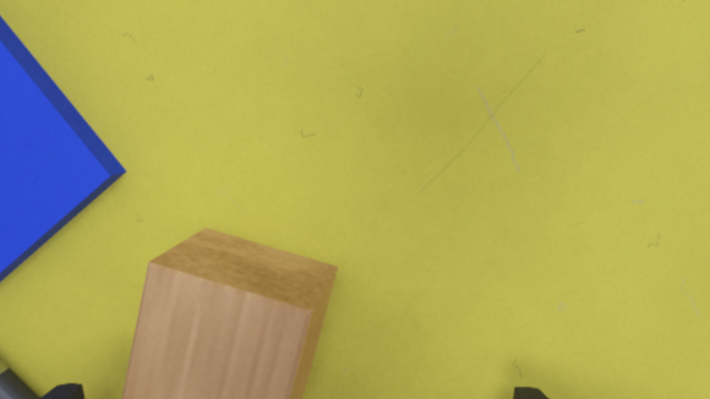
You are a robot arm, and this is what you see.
(1) gripper has to go right for the block located at (227, 340)?
Solution: No.
(2) Which way should you move, and how far in each direction, so you point directly at point (42, 238) (m)?
Solution: 0.070 m to the left, 0.021 m up.
(3) From the tips of the fingers, how far forward along the approach axis is point (42, 238) (m)?
Solution: 0.036 m.
